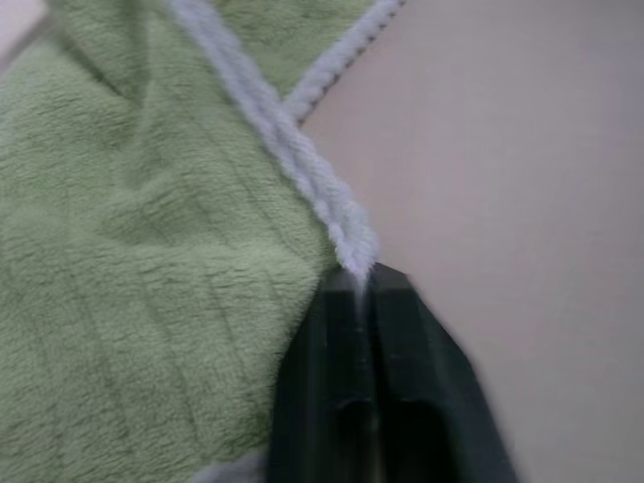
Q: Range to pixel (121, 115)?
A: 0.107 metres.
Q: Depth of pixel (534, 287) from the viewer?
A: 0.092 metres.
Q: what is distance of pixel (218, 138) to the camera
A: 0.102 metres.
Q: What distance is there between pixel (412, 306) and pixel (261, 21)?
A: 0.093 metres.
Q: I want to know how far pixel (374, 468) is from the camera.
A: 0.064 metres.
